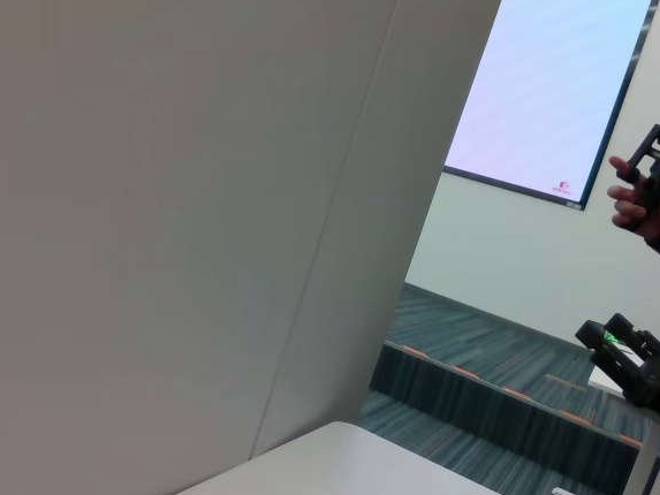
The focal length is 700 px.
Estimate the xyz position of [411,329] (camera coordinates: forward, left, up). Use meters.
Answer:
(3.896, -0.453, -0.458)

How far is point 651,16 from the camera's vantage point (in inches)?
176.48

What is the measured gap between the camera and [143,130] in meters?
0.418

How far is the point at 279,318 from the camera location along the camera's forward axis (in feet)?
2.175

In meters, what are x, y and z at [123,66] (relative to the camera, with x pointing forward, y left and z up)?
(0.388, 0.114, 0.100)

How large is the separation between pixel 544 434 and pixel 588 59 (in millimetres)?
2639

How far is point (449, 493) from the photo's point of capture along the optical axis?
2.540ft

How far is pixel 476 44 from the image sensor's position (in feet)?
3.047

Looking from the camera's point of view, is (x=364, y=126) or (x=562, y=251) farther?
(x=562, y=251)

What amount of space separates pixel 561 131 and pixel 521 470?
99.54 inches

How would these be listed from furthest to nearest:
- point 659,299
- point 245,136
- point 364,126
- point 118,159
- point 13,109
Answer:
point 659,299 → point 364,126 → point 245,136 → point 118,159 → point 13,109

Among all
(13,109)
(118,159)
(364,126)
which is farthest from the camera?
(364,126)

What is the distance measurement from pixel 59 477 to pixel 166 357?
107mm

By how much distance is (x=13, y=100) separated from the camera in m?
0.336

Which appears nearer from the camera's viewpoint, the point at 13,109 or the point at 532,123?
the point at 13,109

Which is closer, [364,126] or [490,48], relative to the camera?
[364,126]

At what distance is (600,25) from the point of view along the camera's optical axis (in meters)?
4.548

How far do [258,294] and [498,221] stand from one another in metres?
4.379

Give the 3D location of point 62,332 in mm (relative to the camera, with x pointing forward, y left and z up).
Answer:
(417, 159, -51)

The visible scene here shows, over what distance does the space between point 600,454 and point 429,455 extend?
741mm

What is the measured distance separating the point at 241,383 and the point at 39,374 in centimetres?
24.8

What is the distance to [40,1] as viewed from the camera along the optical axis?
1.085 feet

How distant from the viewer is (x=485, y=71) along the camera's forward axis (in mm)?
4769
